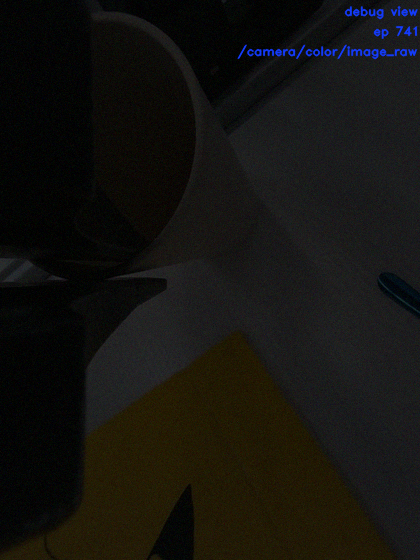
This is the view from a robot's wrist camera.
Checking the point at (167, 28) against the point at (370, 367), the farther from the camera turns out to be the point at (167, 28).
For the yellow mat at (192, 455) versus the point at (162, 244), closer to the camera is the point at (162, 244).
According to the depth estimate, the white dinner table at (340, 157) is twenty-one centimetres from the camera.
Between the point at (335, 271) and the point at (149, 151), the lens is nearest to the point at (149, 151).
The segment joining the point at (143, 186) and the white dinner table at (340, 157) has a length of thirteen centimetres.
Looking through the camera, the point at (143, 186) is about eighteen centimetres away.
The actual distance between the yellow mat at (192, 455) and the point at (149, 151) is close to seventeen centimetres.
